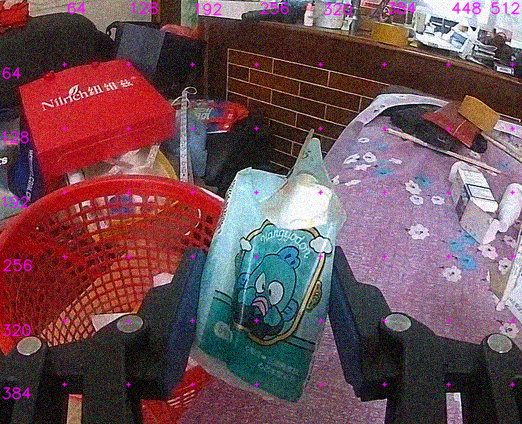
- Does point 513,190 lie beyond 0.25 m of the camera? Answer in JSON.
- {"estimate": true}
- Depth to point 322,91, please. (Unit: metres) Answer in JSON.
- {"estimate_m": 0.992}
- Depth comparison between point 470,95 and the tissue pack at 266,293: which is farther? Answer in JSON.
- {"estimate": "point 470,95"}
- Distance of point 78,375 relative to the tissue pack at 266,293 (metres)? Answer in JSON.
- {"estimate_m": 0.060}
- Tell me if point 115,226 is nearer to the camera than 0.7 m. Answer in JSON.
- {"estimate": true}
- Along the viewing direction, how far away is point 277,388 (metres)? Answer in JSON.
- {"estimate_m": 0.100}
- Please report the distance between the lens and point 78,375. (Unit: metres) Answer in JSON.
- {"estimate_m": 0.069}
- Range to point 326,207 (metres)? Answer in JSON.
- {"estimate_m": 0.120}
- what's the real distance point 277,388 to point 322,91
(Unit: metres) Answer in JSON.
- {"estimate_m": 0.999}
